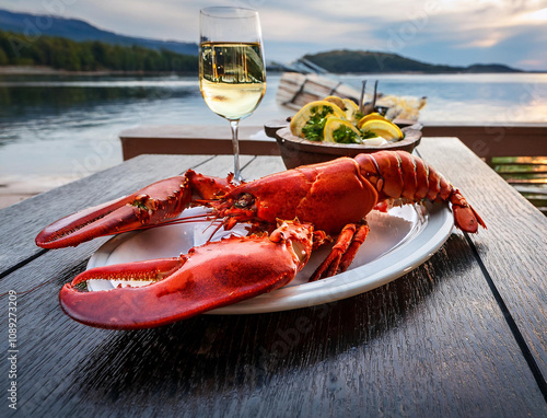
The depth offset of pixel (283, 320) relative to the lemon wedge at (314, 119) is -10in.
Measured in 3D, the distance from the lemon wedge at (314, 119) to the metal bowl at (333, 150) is 3in.
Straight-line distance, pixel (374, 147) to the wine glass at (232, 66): 8in.
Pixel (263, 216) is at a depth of 19in.
